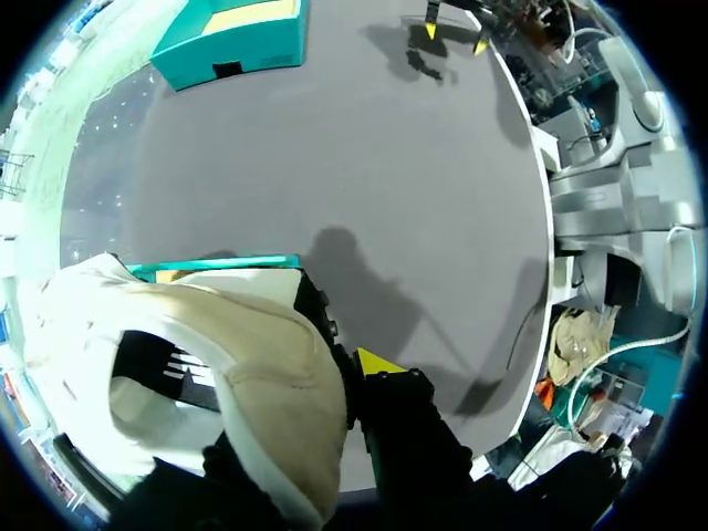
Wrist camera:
Relative to the camera, the spot at pixel (339, 143) sits at a depth of 367 mm.
Measured in 3D, the distance from the spot at pixel (330, 198) to the spot at pixel (433, 80) is 384 mm.
The camera sees the spot at pixel (388, 112) at a depth of 374 mm.
The depth of the spot at pixel (517, 354) exceeds that of the spot at pixel (330, 198) by 74 mm.
